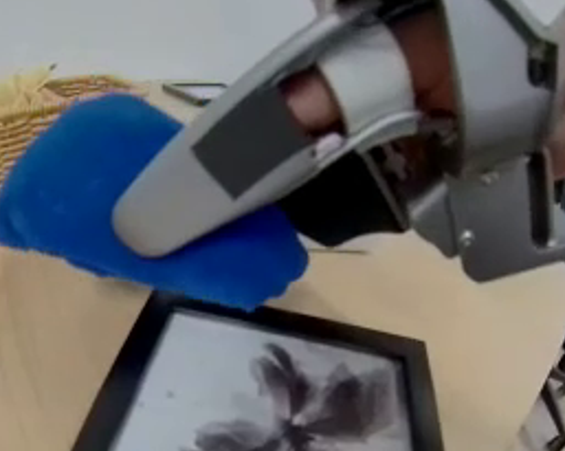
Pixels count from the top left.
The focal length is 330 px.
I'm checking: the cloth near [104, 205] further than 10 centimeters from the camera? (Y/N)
Y.
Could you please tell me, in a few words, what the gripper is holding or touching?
A blue cloth
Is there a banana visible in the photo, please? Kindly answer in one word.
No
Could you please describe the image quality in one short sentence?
The image is brightly lit but somewhat soft and blurry.
